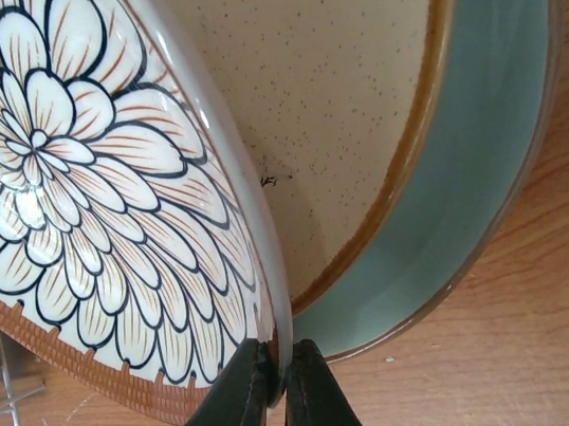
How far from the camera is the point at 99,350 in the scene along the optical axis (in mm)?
165

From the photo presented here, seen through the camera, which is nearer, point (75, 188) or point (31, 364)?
point (75, 188)

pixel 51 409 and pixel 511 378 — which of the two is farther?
pixel 51 409

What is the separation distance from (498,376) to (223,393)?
0.11 m

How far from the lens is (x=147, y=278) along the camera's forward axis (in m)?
0.15

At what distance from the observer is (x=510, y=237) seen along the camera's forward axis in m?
0.13

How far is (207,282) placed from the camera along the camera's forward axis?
133 millimetres

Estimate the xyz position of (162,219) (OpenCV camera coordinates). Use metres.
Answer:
(-0.040, 0.002, 0.134)

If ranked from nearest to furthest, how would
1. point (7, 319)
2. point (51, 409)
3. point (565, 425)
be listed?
point (565, 425) → point (7, 319) → point (51, 409)

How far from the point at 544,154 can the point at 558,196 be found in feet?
0.04

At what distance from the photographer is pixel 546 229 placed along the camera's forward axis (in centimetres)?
12.2

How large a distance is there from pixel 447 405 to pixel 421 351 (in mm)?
19

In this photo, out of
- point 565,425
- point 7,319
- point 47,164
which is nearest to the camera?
point 565,425

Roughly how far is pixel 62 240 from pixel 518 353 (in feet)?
0.55

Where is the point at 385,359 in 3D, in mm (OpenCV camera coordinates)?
(37, 54, 152)

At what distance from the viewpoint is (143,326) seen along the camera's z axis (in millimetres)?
154

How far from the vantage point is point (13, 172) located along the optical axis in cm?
15.5

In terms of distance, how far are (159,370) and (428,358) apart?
9.7 centimetres

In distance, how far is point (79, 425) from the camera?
0.27m

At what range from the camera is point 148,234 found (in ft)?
0.46

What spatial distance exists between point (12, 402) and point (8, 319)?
0.14 metres

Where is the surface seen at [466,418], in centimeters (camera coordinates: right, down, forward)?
(6.1, 6.8, 13.8)

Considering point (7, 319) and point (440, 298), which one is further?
point (7, 319)
